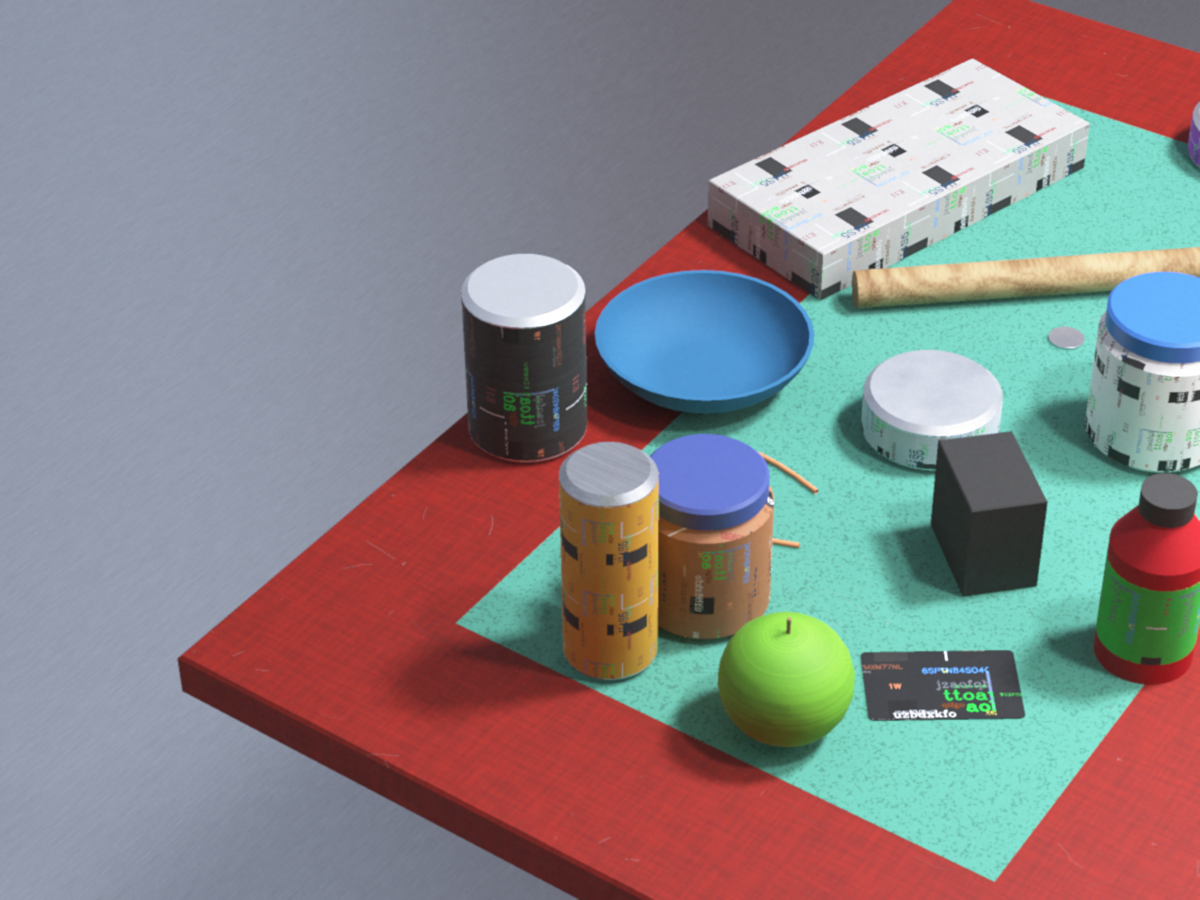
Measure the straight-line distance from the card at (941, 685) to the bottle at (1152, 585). 0.13 metres
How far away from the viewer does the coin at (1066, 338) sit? 1.70 metres
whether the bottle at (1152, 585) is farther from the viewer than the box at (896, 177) no
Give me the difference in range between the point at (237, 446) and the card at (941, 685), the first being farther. 1.29 metres
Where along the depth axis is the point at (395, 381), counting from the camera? 2.83 metres
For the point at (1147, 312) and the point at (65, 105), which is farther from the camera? the point at (65, 105)
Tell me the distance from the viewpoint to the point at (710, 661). 1.47 metres
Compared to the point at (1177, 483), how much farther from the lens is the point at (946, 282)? 0.31 metres
